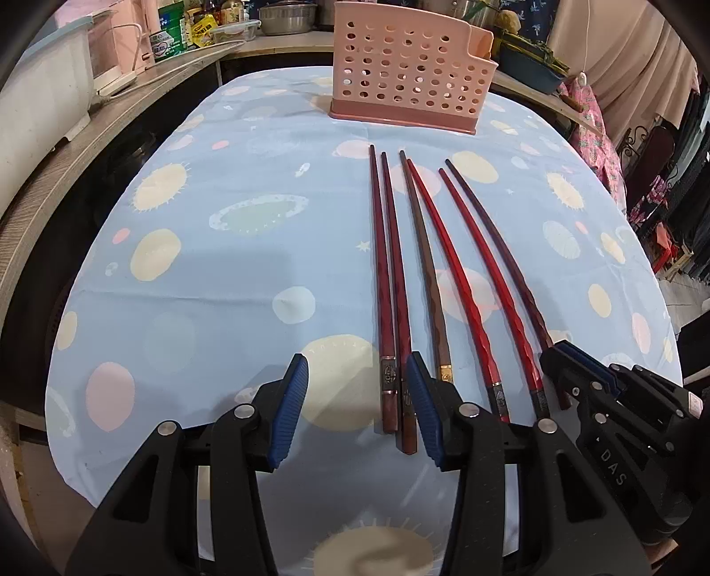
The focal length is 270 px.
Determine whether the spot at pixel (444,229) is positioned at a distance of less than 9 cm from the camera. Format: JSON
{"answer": false}
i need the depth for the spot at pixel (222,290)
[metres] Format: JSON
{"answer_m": 0.154}
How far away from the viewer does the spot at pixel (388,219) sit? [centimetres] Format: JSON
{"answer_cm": 19.2}
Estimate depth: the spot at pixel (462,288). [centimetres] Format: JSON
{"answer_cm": 16.5}
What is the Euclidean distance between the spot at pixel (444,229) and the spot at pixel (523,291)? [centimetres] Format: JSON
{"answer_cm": 7.5}
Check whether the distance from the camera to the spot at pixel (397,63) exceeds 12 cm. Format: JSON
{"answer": true}
